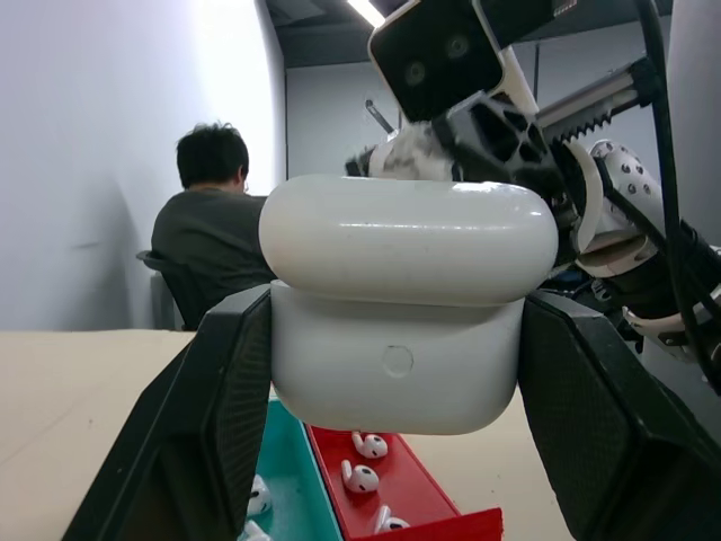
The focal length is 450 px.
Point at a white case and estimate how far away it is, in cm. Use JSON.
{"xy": [404, 304], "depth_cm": 8.7}
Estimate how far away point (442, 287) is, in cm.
8.0
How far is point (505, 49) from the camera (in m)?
0.155
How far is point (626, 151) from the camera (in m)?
0.236
